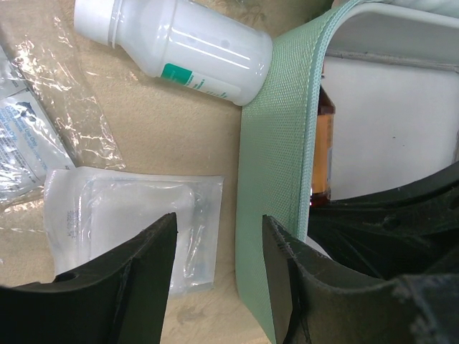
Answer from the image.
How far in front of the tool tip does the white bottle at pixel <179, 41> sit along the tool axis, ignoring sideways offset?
Approx. 60 millimeters.
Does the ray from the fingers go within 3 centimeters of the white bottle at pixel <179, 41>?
no
